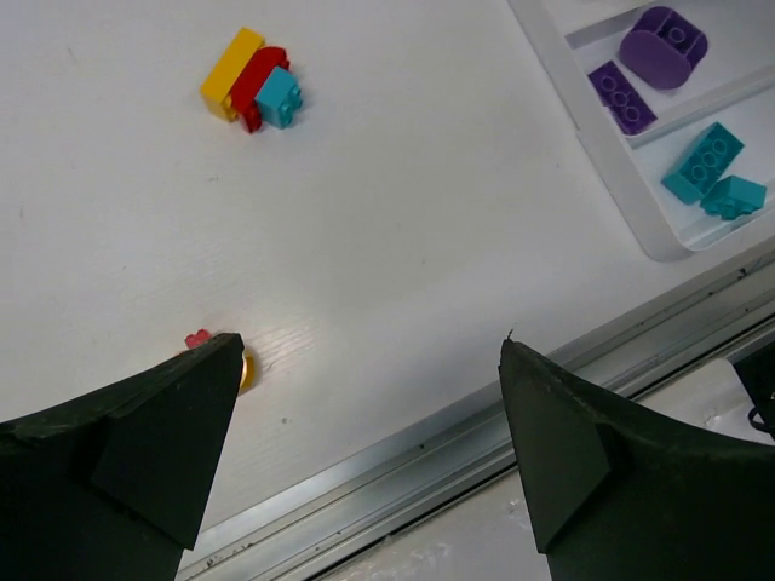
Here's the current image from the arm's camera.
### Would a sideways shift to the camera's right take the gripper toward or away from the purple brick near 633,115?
Toward

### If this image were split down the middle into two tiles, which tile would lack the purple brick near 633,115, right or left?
Left

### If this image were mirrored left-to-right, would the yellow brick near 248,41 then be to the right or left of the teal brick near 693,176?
Right

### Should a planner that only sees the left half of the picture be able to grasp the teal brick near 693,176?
No

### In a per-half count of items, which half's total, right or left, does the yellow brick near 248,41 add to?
Left

